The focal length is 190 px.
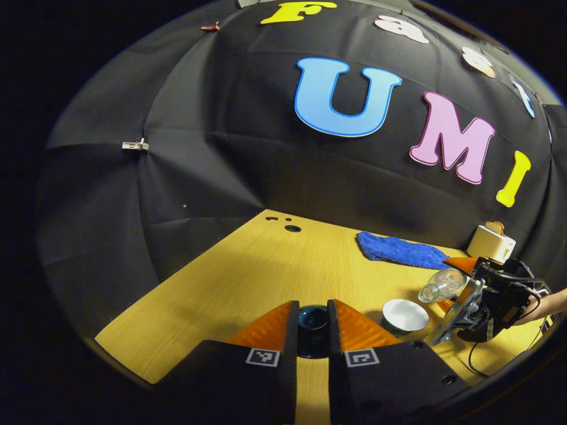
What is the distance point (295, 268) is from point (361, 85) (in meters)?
0.623

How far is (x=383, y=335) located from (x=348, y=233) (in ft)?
1.920

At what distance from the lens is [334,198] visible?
0.623 meters

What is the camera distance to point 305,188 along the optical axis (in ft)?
2.083

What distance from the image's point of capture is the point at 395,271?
395 millimetres

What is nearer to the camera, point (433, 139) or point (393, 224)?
point (433, 139)

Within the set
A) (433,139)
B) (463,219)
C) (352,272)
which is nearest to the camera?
(352,272)

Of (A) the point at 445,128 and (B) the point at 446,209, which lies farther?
(B) the point at 446,209

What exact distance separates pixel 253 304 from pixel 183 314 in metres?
0.108

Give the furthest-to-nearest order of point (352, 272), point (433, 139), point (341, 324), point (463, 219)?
point (463, 219) > point (433, 139) > point (352, 272) > point (341, 324)

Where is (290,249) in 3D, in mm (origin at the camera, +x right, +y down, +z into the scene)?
(17, 105, 461)

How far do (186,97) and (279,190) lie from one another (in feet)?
1.770

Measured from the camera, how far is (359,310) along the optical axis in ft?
0.831

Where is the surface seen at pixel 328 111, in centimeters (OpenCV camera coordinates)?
(12.4, -35.1, 47.9)

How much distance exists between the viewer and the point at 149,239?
549 mm

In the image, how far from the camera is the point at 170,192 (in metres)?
0.571

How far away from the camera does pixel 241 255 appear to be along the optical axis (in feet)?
1.281

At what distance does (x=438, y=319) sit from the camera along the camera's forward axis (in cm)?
20.0

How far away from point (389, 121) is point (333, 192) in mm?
334

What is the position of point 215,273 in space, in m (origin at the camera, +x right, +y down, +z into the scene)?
(-0.125, 0.122, 0.308)

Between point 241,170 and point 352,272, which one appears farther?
point 241,170

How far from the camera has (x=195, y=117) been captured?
20.92 inches

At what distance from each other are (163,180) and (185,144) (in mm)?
155
